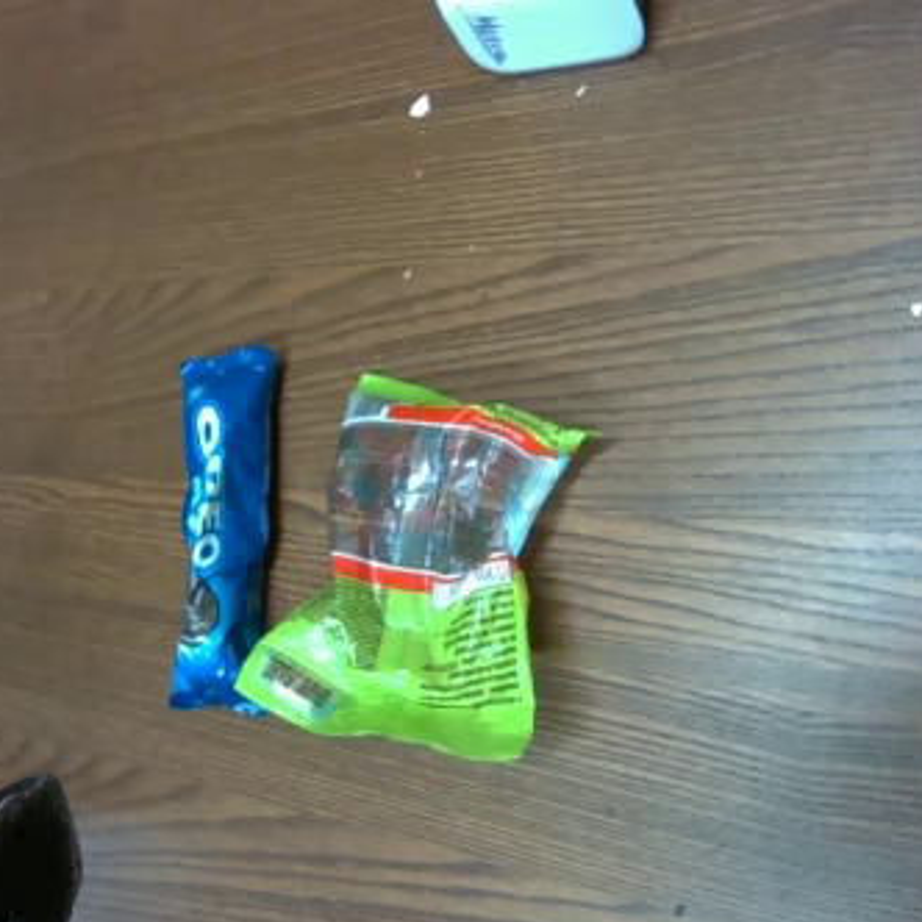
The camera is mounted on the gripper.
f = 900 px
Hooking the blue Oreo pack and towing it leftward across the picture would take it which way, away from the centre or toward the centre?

Away from the centre.

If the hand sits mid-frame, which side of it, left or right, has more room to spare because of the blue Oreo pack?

Right.

